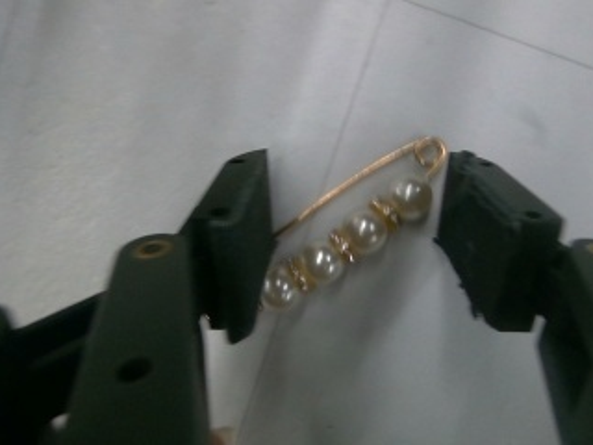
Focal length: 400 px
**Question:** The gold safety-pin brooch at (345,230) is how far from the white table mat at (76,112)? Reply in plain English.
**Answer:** ~8.0 centimeters

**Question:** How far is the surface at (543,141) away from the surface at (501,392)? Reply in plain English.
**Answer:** Roughly 6.8 centimeters in a straight line.

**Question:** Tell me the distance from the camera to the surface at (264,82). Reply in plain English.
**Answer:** Close to 10.9 centimeters.

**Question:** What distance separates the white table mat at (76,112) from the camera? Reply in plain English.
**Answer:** That's 11.4 centimeters.

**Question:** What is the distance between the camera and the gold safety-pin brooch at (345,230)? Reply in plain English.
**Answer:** 10.4 centimeters.

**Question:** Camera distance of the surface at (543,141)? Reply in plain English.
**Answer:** The surface at (543,141) sits about 10.2 centimeters away.

